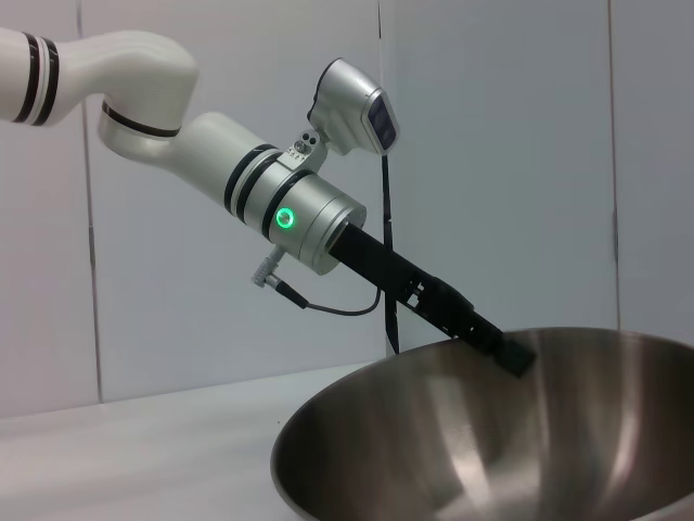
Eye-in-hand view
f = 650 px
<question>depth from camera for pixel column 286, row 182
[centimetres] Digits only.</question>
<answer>45.9</answer>
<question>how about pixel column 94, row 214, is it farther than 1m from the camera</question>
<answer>No</answer>
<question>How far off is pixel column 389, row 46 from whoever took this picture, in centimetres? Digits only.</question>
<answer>92.5</answer>
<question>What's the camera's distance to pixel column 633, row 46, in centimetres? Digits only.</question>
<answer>61.9</answer>
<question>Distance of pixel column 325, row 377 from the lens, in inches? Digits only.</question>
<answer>33.9</answer>
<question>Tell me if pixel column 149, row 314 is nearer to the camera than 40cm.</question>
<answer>No</answer>
